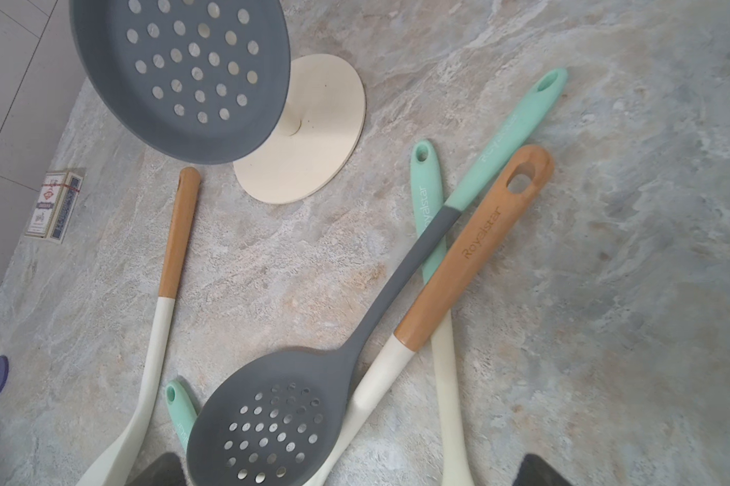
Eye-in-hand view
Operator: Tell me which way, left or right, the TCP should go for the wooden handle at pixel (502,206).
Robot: right
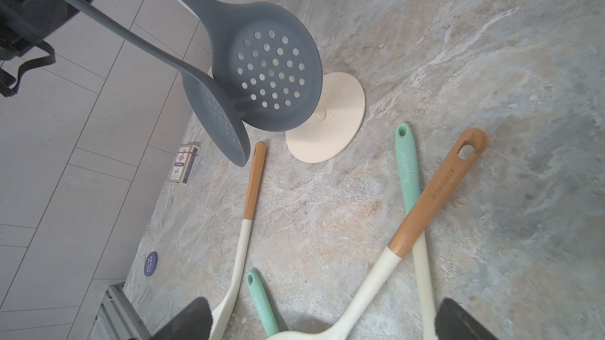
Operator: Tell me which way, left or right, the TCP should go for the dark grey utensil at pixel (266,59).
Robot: left
